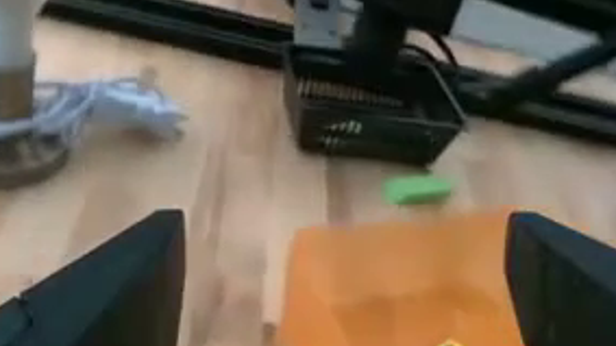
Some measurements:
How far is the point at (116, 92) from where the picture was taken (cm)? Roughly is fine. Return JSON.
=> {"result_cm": 54}
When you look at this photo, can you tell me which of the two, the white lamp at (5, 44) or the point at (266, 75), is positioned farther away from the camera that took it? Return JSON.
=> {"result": "point at (266, 75)"}
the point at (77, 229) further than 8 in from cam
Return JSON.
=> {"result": true}
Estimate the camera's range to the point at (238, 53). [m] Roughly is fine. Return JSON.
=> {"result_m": 0.70}
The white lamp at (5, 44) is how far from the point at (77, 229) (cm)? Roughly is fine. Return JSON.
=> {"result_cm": 13}
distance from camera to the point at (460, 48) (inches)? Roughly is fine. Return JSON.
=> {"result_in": 34}
